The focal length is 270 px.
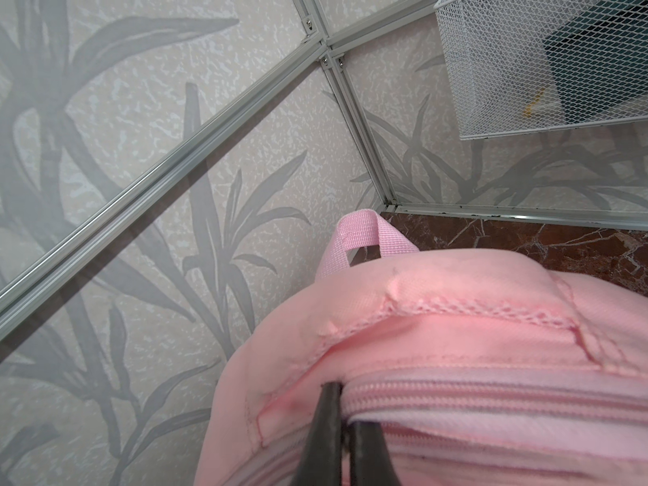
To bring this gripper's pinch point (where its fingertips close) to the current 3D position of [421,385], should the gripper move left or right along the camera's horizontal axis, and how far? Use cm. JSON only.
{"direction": "right", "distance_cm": 1.8}

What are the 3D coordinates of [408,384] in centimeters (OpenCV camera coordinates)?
(2.3, 3.6, 7.3)

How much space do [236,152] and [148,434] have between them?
1.424 feet

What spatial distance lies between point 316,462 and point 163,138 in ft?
1.480

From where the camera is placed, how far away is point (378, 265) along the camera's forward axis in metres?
0.099

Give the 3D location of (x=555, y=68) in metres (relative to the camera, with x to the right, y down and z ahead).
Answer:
(0.294, -0.207, 0.318)

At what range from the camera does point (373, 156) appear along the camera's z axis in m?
0.677

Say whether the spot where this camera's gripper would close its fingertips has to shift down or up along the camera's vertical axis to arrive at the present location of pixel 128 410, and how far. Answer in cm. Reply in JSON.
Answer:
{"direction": "down", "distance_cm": 17.3}

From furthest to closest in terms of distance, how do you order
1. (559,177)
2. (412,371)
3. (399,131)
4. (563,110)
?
(399,131) > (559,177) > (563,110) > (412,371)

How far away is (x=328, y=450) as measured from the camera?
0.212 feet

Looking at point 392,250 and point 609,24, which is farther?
point 609,24

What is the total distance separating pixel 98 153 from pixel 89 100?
5.7cm

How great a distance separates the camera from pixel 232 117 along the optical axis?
436 millimetres

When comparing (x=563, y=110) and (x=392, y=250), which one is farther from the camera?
(x=563, y=110)

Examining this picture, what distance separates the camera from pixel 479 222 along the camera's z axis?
53.9 cm

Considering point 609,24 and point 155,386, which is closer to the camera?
point 609,24

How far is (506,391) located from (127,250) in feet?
1.483

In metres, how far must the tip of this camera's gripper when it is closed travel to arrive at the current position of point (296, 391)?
0.018

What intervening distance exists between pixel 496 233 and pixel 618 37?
30.8 centimetres

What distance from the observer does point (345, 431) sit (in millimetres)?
75

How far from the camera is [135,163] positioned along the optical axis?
388 millimetres

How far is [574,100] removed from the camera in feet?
1.016

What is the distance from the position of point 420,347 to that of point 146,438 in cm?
52.1

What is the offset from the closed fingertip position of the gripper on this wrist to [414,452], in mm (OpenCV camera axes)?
(18, 6, -19)

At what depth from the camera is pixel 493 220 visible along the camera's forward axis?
52.4 cm

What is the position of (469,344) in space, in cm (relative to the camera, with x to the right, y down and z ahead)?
(4.3, 2.8, 7.7)

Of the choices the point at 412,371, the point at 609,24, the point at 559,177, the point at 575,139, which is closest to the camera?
the point at 412,371
